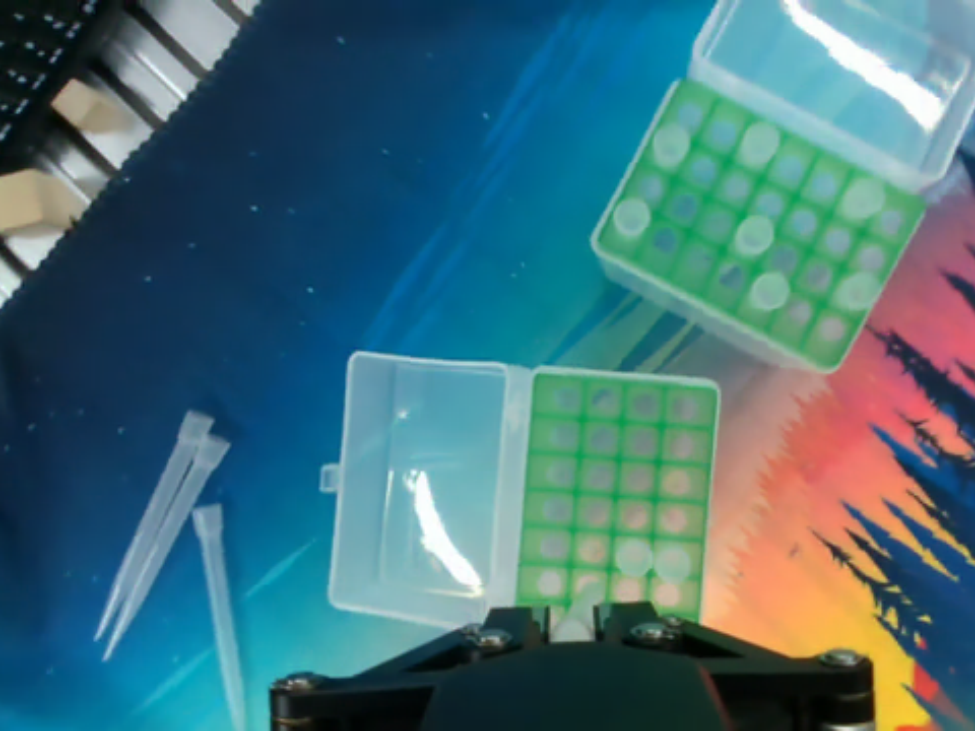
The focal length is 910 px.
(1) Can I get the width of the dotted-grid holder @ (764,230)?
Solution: Just about 0.085 m.
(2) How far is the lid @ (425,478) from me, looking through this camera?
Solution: 0.547 m from the camera.
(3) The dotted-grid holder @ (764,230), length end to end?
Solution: 0.121 m, roughly.
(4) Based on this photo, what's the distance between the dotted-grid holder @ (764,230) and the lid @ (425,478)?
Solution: My estimate is 0.259 m.
